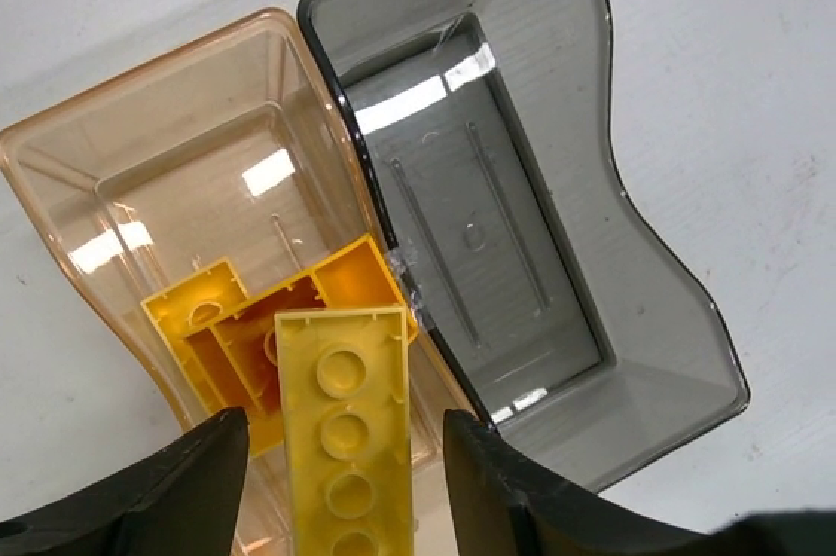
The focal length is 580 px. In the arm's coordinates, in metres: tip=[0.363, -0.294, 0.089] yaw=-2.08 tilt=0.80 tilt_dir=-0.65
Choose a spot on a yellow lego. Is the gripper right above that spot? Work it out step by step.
Yellow lego: at (341, 357)
Spot straight below the gripper: (341, 421)
Gap right in the picture ~ -0.001 m
Gap up in the picture ~ 0.018 m
Picture right, in the arm's axes = (cos(yaw), sin(yaw)) = (cos(-2.08), sin(-2.08)) = (-0.487, -0.873)
Picture up, in the arm's axes = (-sin(yaw), cos(yaw)) = (0.873, -0.487)
Move = gap right * picture right + gap up * picture up = -0.001 * (-0.487, -0.873) + 0.018 * (0.873, -0.487) = (0.016, -0.008) m
Goal = tip + move = (0.363, -0.294) + (0.016, -0.008) = (0.379, -0.302) m
Distance to move = sqrt(0.016**2 + (-0.008)**2) = 0.018 m
Lined up (within 0.02 m)? 0.018 < 0.02, so yes
